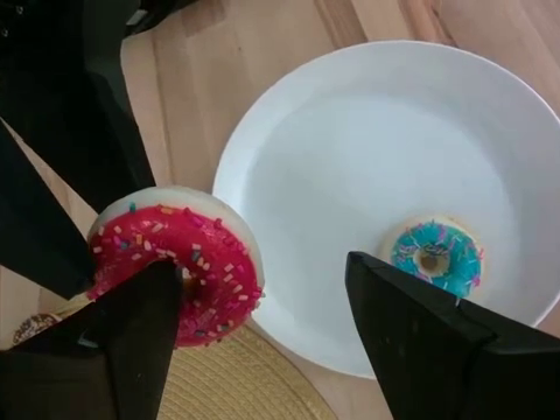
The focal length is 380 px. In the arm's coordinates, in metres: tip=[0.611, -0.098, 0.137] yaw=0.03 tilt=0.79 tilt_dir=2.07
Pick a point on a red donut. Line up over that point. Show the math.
Red donut: at (169, 222)
Where the gripper would land: (272, 272)
Gap right in the image ≈ -0.016 m
Gap up in the image ≈ 0.008 m
Image right, in the arm's axes = (cos(yaw), sin(yaw)) = (cos(0.03), sin(0.03)) = (1.000, 0.030)
Image up, in the arm's axes = (-sin(yaw), cos(yaw)) = (-0.030, 1.000)
Move = gap right × image right + gap up × image up = -0.016 × (1.000, 0.030) + 0.008 × (-0.030, 1.000) = (-0.016, 0.008) m
New position = tip + move = (0.611, -0.098) + (-0.016, 0.008) = (0.595, -0.090) m
Distance to move = √((-0.016)² + 0.008²) = 0.018 m
Lined up already (within 0.02 m)? 0.018 < 0.02, so yes
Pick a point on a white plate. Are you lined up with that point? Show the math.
White plate: at (399, 132)
Where the gripper would land: (272, 272)
Gap right in the image ≈ 0.041 m
Gap up in the image ≈ 0.104 m
Image right, in the arm's axes = (cos(yaw), sin(yaw)) = (cos(0.03), sin(0.03)) = (1.000, 0.030)
Image up, in the arm's axes = (-sin(yaw), cos(yaw)) = (-0.030, 1.000)
Move = gap right × image right + gap up × image up = 0.041 × (1.000, 0.030) + 0.104 × (-0.030, 1.000) = (0.038, 0.105) m
New position = tip + move = (0.611, -0.098) + (0.038, 0.105) = (0.649, 0.007) m
Distance to move = √(0.038² + 0.105²) = 0.112 m
Lined up (within 0.02 m)? 0.112 ≥ 0.02, so no
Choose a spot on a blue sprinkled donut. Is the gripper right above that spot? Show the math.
Blue sprinkled donut: at (431, 249)
Where the gripper would land: (272, 272)
Gap right in the image ≈ 0.048 m
Gap up in the image ≈ 0.027 m
Image right, in the arm's axes = (cos(yaw), sin(yaw)) = (cos(0.03), sin(0.03)) = (1.000, 0.030)
Image up, in the arm's axes = (-sin(yaw), cos(yaw)) = (-0.030, 1.000)
Move = gap right × image right + gap up × image up = 0.048 × (1.000, 0.030) + 0.027 × (-0.030, 1.000) = (0.047, 0.028) m
New position = tip + move = (0.611, -0.098) + (0.047, 0.028) = (0.658, -0.070) m
Distance to move = √(0.047² + 0.028²) = 0.055 m
Lined up (within 0.02 m)? 0.055 ≥ 0.02, so no
